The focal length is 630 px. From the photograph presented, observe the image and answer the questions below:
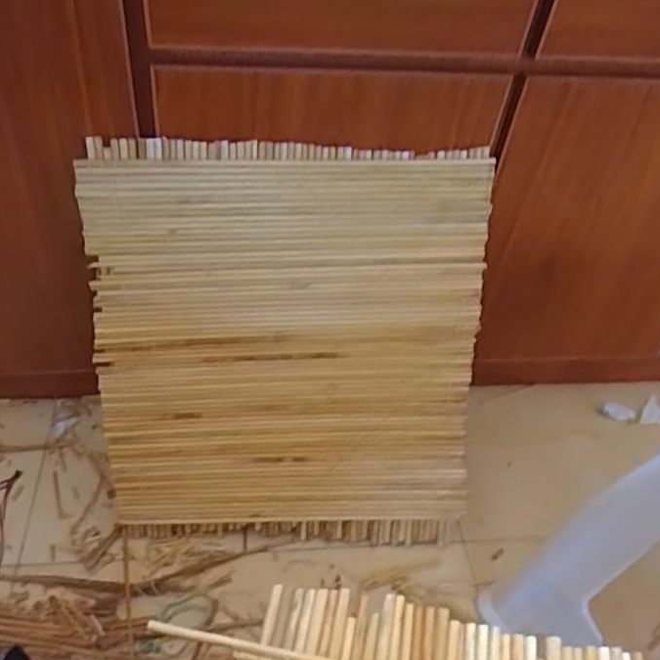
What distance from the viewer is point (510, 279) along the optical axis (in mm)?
877

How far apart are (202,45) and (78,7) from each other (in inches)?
4.49

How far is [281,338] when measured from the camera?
74.2 centimetres

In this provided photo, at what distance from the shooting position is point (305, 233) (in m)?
0.706

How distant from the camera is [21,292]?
77.3cm

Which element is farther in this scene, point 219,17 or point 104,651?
point 104,651

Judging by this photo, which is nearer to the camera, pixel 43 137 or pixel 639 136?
pixel 43 137

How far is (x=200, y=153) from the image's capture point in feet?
2.143

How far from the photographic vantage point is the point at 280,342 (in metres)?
0.742

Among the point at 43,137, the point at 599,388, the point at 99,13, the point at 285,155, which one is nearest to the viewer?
the point at 99,13

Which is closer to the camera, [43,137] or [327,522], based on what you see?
[43,137]

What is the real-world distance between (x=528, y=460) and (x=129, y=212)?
2.280 ft

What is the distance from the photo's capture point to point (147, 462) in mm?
767

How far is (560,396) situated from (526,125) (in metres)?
0.505

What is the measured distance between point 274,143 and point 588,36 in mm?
338

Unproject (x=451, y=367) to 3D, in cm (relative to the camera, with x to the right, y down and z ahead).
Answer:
(14.7, 4.5, 77.8)

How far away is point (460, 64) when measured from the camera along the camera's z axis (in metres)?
0.656

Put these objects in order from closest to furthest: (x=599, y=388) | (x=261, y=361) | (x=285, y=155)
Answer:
1. (x=285, y=155)
2. (x=261, y=361)
3. (x=599, y=388)

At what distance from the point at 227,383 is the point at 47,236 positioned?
273 millimetres

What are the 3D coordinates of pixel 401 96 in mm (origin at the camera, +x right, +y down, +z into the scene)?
(75, -249, 669)

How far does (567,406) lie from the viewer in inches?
41.28

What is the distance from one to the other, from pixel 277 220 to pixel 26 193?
27.7cm

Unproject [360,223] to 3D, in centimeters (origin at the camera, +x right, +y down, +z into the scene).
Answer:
(3.3, -12.2, 71.4)
